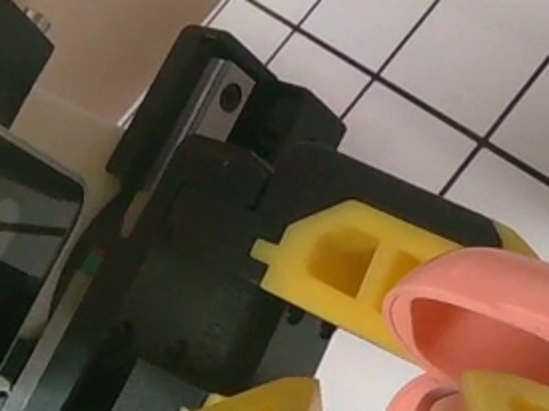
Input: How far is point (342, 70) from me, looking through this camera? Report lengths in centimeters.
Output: 50.2 cm.
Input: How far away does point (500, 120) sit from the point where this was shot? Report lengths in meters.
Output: 0.403 m.
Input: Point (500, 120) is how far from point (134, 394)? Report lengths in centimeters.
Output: 31.2 cm.
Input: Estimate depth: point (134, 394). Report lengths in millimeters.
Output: 135 mm.
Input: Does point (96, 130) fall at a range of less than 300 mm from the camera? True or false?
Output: True.
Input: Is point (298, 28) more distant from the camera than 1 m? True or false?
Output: False.
